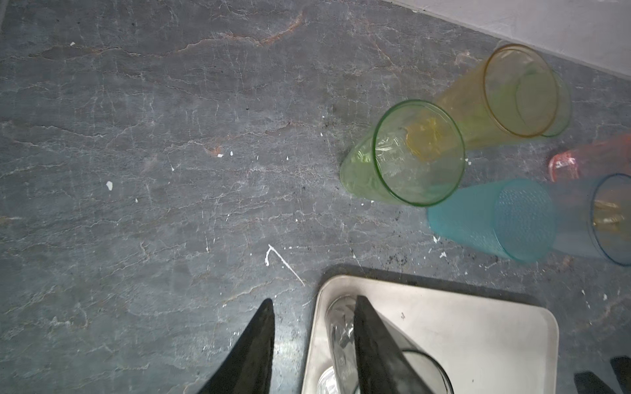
How far off is the spot at pixel (x=131, y=141) from whoever took this picture? Report lengths in m. 0.272 m
Depth order question: does the spot at pixel (x=515, y=68) come after the spot at pixel (x=200, y=132) going away from the camera? No
What is the distance between the camera and the spot at pixel (x=104, y=278)? Report lengths in m. 0.257 m
What depth would a depth sensor at the camera report for the spot at pixel (x=183, y=237)? Report lengths in m. 0.274 m
Looking at this photo, what's the depth of the spot at pixel (x=239, y=205)? Report lengths in m. 0.287 m
Tell me how far into the scene the spot at pixel (x=68, y=88) sits, measured from the camera. Report lengths in m. 0.266 m
